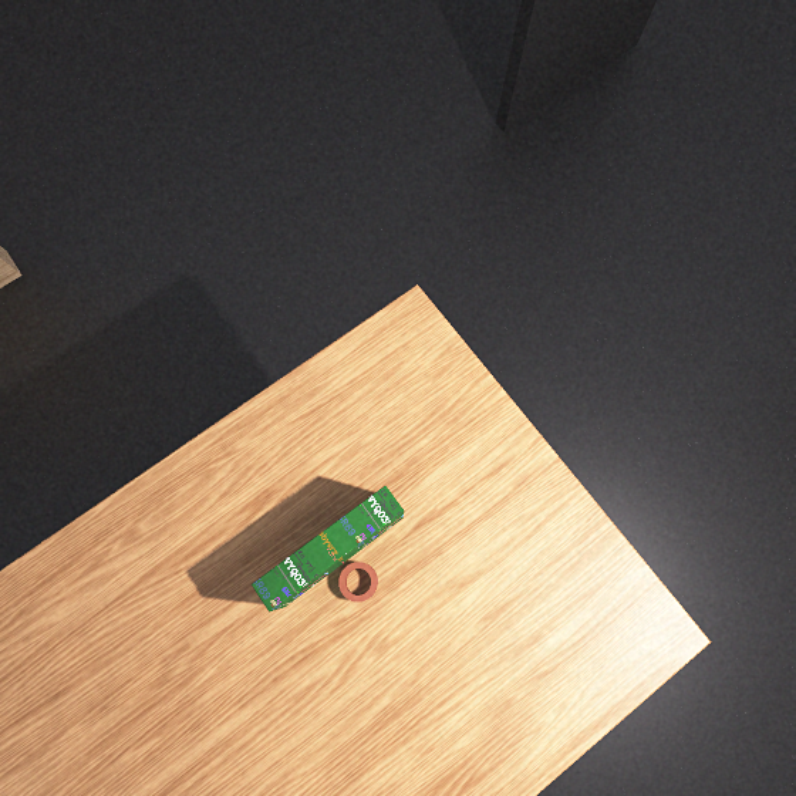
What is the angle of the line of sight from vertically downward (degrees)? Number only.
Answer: 15
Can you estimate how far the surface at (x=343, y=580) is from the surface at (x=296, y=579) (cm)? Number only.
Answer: 9.5
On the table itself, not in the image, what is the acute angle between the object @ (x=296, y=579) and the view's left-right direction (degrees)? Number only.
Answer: 37
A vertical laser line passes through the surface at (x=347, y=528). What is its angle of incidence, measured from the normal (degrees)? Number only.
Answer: 0
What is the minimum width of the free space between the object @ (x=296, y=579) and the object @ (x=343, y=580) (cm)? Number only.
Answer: 0.6
